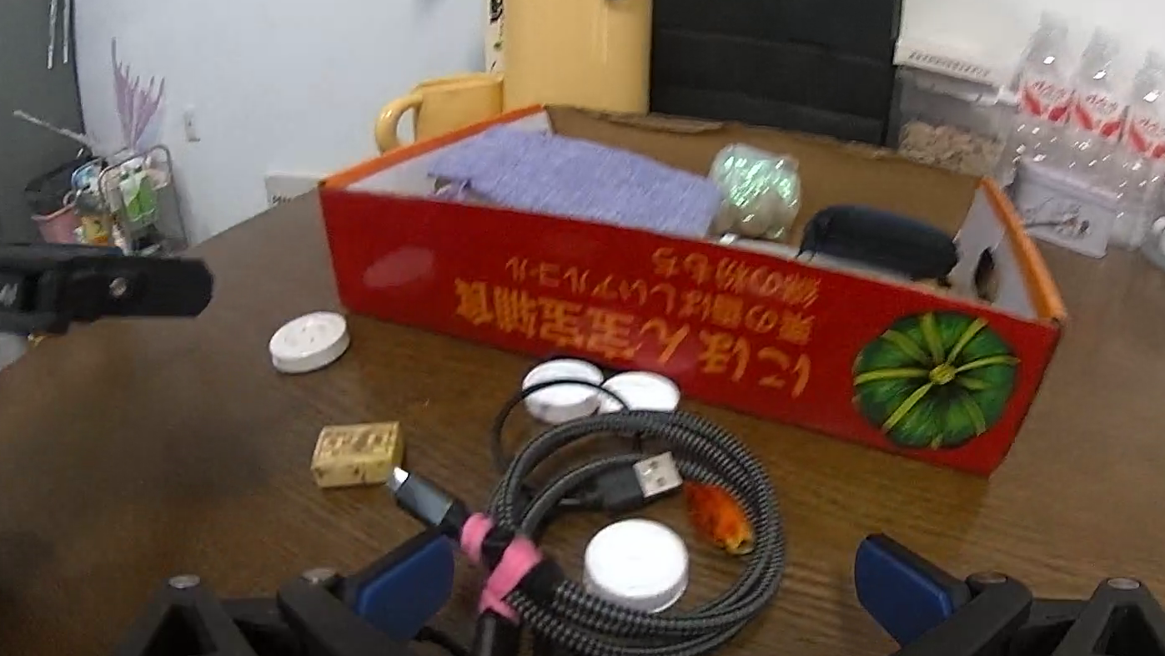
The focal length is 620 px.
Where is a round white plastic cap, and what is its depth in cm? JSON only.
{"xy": [636, 563], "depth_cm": 16.6}
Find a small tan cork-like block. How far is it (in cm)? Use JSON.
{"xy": [359, 455], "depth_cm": 19.9}
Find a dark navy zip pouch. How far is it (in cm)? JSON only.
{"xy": [881, 240], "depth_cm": 25.4}
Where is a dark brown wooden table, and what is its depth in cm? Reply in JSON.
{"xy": [1114, 499], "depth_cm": 21.1}
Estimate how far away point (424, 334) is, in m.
0.29
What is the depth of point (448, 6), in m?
0.77
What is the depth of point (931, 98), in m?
0.48
